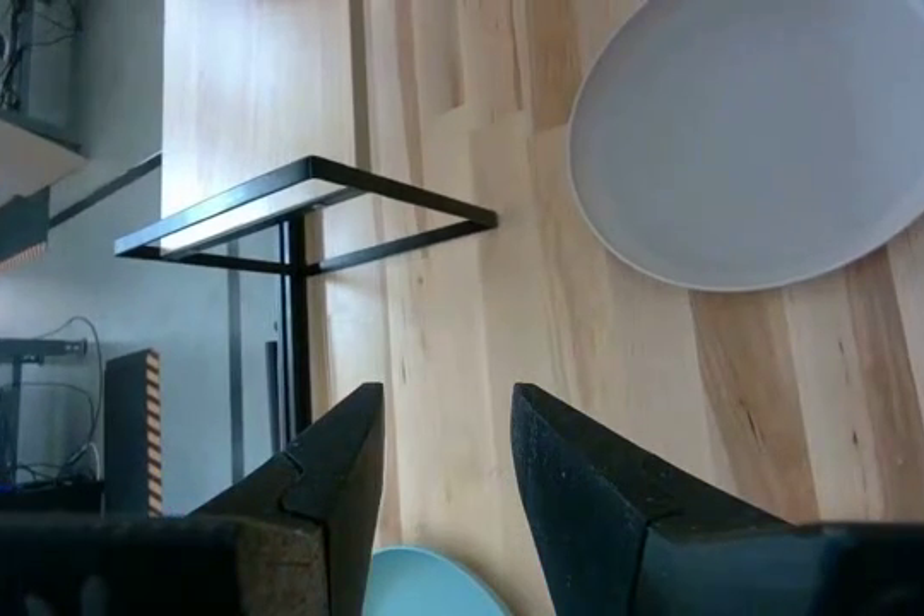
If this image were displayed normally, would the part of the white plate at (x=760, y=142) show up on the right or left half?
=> right
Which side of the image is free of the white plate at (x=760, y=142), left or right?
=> left
